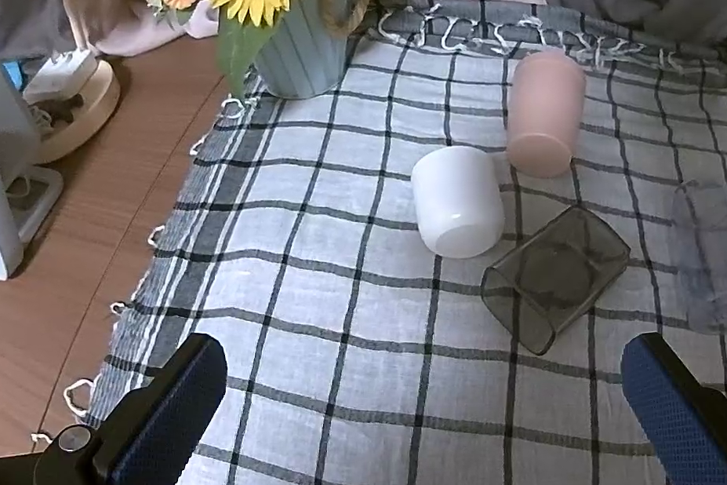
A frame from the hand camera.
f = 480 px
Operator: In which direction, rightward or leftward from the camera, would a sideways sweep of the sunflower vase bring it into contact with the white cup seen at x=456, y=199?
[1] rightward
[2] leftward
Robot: [1]
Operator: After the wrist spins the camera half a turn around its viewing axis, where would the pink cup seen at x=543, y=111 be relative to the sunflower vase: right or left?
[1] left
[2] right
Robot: [1]
